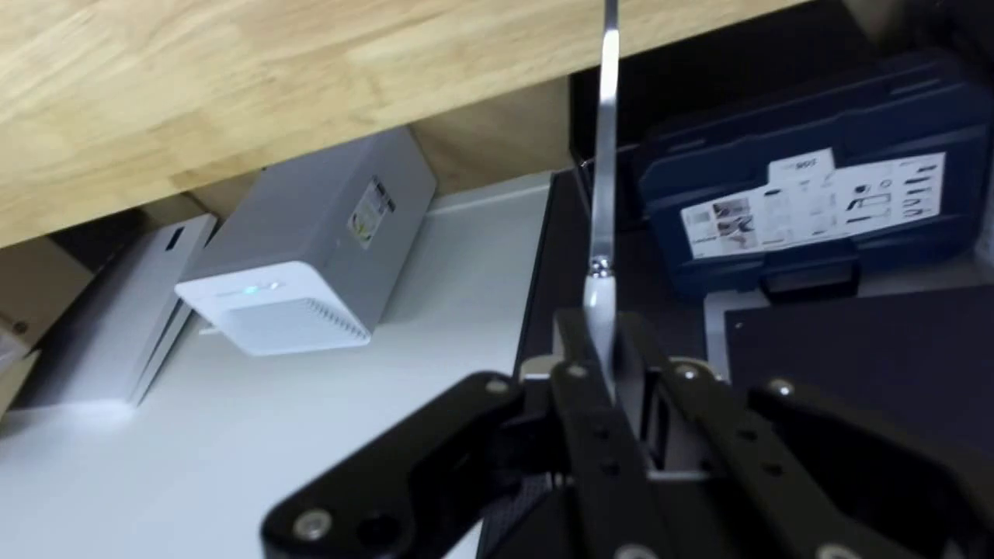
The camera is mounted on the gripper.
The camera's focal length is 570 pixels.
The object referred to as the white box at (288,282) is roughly 60.5 centimeters long.
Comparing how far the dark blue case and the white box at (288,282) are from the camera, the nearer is the dark blue case.
